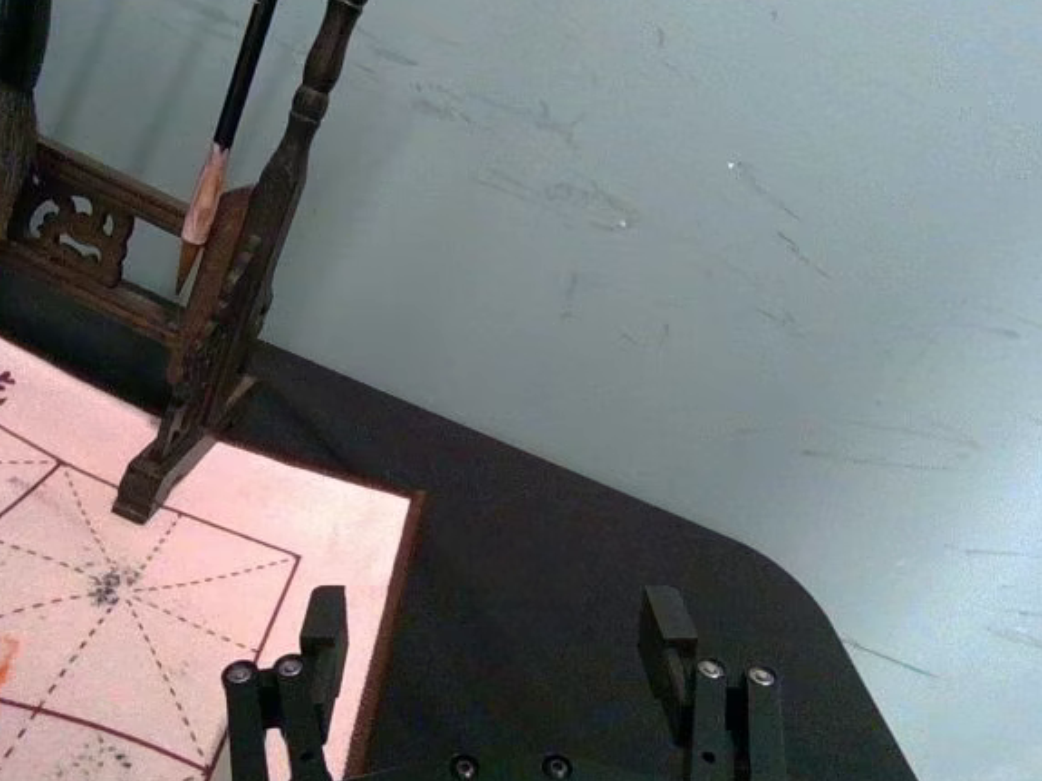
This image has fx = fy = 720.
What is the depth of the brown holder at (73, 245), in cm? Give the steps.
True span ≈ 10.0 cm
Edge pixels: (35, 166), (283, 242)
Span in pixels = √((283 - 35)² + (242 - 166)²) = 259 px
Depth = focal length · true span / span in pixels = 720 · 10.0 / 259 = 27.8 cm
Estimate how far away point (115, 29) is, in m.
0.366
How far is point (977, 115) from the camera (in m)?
0.359
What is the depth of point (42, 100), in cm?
38.0
